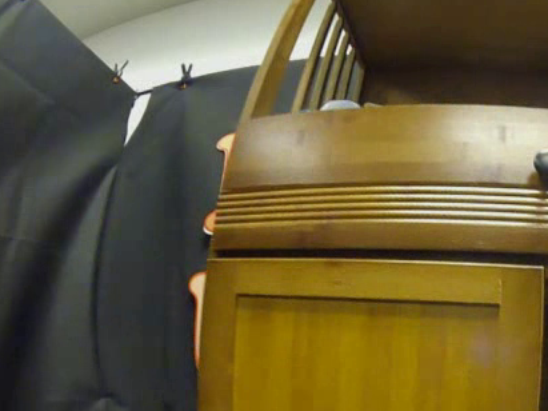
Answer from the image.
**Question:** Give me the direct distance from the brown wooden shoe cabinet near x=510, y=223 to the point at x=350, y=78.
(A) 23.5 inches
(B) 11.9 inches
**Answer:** (A) 23.5 inches

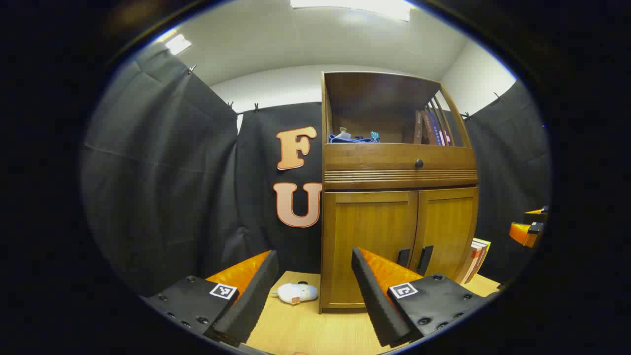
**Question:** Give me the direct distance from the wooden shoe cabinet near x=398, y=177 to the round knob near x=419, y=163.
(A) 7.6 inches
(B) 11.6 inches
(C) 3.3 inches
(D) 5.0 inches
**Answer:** (C) 3.3 inches

